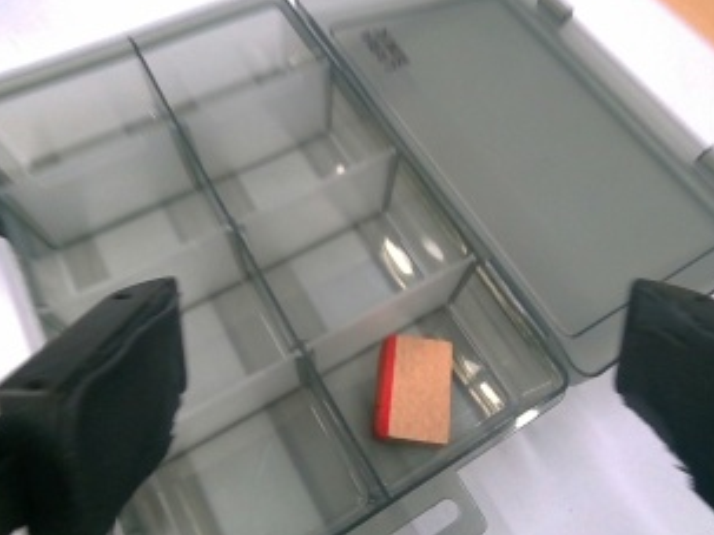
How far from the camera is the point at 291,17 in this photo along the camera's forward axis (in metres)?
0.214

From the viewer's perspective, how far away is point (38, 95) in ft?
0.635

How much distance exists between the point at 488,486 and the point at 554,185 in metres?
0.129

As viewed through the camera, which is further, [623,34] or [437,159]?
[623,34]

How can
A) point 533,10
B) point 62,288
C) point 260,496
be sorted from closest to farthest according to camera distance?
1. point 260,496
2. point 62,288
3. point 533,10

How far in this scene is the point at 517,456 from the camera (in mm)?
182

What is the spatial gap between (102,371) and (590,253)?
195mm

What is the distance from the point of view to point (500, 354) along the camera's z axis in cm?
19.4

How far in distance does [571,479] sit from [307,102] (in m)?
0.174

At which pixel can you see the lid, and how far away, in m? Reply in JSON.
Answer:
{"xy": [540, 163], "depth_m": 0.229}

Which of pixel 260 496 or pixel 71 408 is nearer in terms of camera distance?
pixel 71 408

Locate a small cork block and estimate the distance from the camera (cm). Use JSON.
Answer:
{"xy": [415, 394], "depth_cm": 17.1}

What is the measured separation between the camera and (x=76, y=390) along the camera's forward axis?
59 mm

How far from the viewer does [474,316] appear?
19.8 cm

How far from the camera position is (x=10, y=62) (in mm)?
242

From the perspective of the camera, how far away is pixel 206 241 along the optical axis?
16.5 centimetres

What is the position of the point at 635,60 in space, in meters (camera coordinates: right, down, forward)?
(0.146, -0.109, 0.268)

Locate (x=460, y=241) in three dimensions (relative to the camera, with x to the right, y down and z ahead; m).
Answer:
(0.042, -0.011, 0.210)

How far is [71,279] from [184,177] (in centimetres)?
5.9
